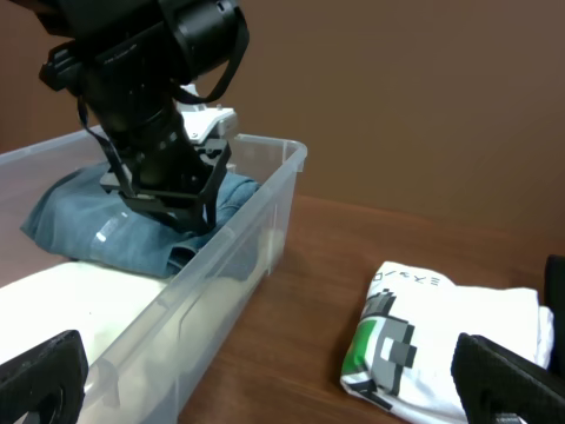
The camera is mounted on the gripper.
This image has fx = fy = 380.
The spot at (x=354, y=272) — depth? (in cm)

The spot at (x=354, y=272) sits about 45.7cm away.

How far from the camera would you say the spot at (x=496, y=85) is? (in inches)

19.7in or so.

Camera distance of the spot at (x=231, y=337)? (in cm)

I'd say 35.1cm.

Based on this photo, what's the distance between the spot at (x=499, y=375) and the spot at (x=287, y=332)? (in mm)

Estimated: 296mm.

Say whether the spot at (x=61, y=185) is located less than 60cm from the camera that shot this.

yes

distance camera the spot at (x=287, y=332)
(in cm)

I'd estimate 36.0cm.

